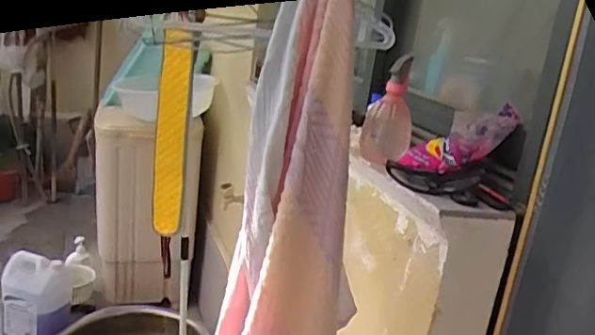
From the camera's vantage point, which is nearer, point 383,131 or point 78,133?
point 383,131

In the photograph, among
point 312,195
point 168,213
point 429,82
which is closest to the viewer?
point 312,195

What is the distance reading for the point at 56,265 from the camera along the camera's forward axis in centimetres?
186.6

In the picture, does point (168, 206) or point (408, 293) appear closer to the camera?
point (408, 293)

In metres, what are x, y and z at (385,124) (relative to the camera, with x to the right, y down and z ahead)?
(0.163, -0.079, 1.039)

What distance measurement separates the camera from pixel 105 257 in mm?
2076

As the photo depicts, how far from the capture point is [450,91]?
113.2 centimetres

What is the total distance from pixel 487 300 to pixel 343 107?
42.7cm

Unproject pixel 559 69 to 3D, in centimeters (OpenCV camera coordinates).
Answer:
(37.0, -13.9, 79.3)

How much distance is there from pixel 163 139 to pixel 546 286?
873 millimetres

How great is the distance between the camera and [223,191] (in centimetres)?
169.9

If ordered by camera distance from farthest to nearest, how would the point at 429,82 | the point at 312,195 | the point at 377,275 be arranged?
the point at 429,82 > the point at 377,275 > the point at 312,195

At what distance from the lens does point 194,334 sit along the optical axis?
199.7cm

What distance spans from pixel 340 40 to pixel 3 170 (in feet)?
7.66

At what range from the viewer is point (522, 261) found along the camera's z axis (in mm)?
838

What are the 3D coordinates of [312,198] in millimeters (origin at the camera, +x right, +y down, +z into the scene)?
(17, 35, 648)

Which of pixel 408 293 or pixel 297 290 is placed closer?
pixel 297 290

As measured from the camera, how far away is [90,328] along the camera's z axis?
1966 millimetres

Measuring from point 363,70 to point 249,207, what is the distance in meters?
0.72

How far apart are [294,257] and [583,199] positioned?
43.6 centimetres

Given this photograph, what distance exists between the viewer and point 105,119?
71.97 inches

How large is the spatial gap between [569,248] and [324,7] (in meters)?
0.51

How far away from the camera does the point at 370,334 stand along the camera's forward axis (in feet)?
3.31
